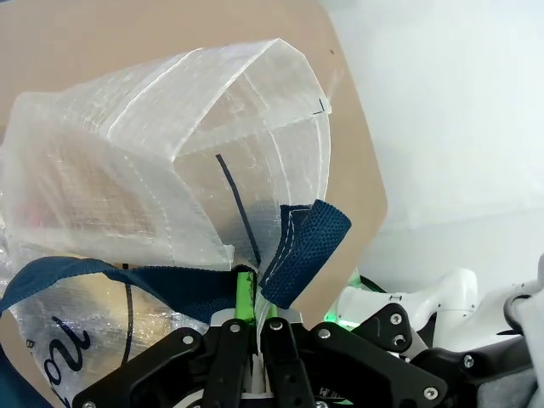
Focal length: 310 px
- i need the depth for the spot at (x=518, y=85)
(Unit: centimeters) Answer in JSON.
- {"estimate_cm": 75.5}
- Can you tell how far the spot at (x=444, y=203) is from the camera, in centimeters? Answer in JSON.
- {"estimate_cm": 112.0}
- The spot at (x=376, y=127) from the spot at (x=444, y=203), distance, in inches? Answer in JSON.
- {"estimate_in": 16.4}
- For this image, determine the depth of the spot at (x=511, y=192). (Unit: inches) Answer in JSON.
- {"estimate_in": 36.4}
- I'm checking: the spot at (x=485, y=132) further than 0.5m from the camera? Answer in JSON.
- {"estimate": true}
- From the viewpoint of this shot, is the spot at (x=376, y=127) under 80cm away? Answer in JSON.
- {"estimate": false}
